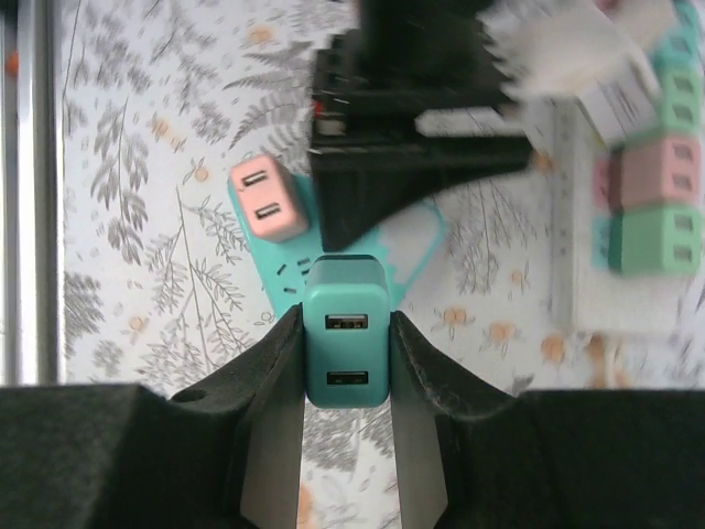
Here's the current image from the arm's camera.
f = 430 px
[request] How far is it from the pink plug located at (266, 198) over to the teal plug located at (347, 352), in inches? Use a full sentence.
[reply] From the pink plug located at (266, 198) to the teal plug located at (347, 352) it is 4.6 in.
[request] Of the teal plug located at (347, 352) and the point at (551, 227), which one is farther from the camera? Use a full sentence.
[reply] Looking at the point at (551, 227) and the teal plug located at (347, 352), the one further back is the point at (551, 227).
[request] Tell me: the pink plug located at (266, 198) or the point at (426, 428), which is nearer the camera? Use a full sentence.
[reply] Measured from the camera, the closer of the pink plug located at (266, 198) and the point at (426, 428) is the point at (426, 428).
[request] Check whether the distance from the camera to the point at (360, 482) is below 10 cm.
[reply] no
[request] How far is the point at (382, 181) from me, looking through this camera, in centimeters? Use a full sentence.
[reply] The camera is separated from the point at (382, 181) by 21.1 cm.
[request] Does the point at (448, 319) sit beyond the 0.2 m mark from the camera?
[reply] yes
